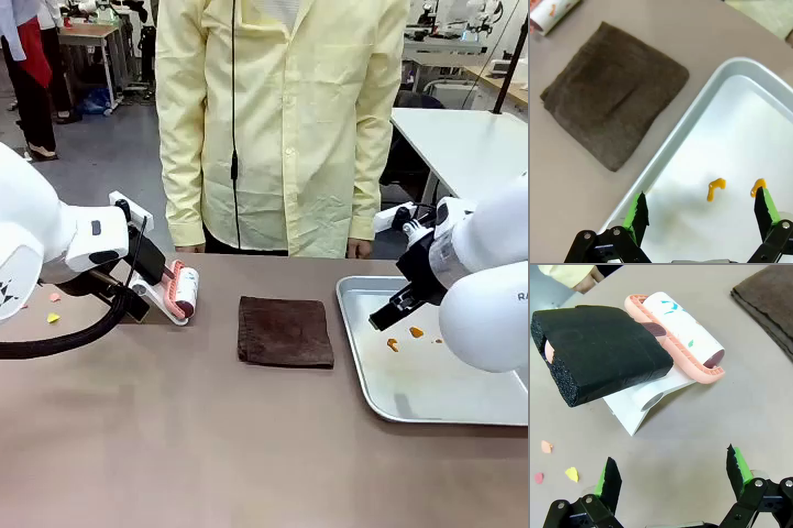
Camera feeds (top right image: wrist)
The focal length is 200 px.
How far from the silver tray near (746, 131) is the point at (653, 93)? 0.132m.
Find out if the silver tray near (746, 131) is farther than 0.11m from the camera Yes.
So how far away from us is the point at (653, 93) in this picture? 0.252m.
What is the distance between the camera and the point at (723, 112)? 0.253m.
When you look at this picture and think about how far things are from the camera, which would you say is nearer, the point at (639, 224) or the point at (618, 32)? The point at (639, 224).
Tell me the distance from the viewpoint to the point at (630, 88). 0.253m.
